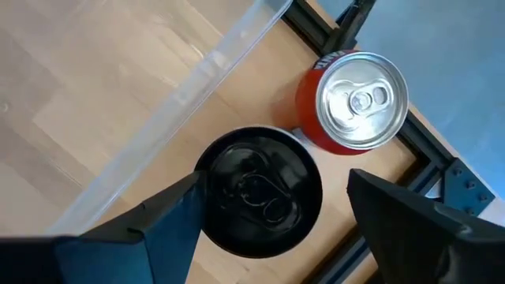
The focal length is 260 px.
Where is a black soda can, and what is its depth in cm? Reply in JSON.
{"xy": [259, 192], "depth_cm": 11.0}
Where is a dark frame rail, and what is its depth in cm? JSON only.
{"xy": [426, 166], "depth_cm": 26.0}
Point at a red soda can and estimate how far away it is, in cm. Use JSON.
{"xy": [359, 99], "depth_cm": 13.9}
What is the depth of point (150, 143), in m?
0.252
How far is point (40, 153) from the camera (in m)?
0.245
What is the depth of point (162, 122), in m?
0.251
